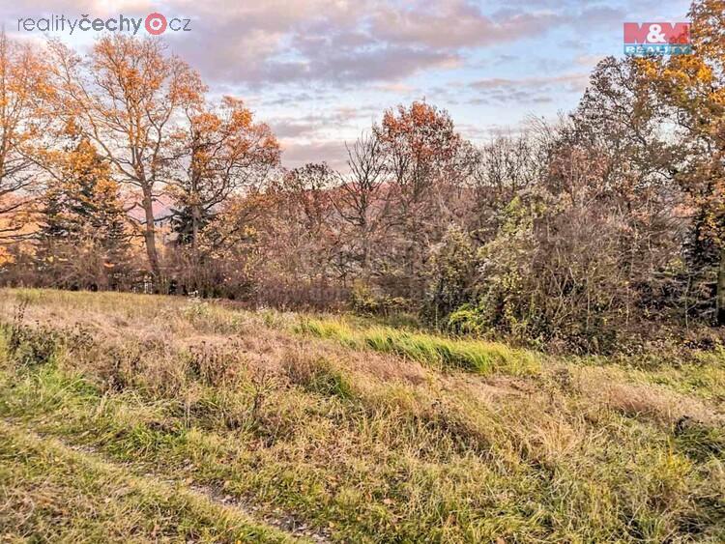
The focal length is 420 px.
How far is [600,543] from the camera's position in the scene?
103 inches

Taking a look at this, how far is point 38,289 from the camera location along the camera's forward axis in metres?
14.9

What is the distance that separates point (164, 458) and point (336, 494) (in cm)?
151

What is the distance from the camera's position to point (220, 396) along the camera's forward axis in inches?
175

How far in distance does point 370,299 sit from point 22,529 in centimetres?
1076

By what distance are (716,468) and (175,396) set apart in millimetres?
4912

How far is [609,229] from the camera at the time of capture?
8328mm

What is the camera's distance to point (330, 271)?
1437cm

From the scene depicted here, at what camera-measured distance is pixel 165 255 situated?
1873 cm

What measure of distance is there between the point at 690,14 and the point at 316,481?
46.3ft

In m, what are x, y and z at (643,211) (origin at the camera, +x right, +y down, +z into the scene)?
(6.21, -1.35, 9.29)

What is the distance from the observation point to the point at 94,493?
2863mm

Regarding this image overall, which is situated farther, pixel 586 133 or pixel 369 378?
pixel 586 133

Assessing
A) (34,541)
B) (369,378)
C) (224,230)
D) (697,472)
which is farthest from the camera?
(224,230)

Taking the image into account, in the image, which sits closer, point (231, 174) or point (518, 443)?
point (518, 443)

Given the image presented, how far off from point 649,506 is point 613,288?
20.9 ft

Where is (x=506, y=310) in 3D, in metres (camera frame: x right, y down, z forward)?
(2.95, 0.79, 8.62)

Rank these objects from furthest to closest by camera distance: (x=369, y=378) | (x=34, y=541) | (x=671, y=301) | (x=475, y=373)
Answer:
1. (x=671, y=301)
2. (x=475, y=373)
3. (x=369, y=378)
4. (x=34, y=541)

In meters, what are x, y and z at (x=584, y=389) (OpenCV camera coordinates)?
(2.54, 1.35, 4.82)

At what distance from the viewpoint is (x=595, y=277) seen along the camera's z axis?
27.0ft

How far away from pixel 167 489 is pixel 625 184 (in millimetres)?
11133

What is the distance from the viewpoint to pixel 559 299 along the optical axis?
830 centimetres

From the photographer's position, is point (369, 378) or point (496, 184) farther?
point (496, 184)
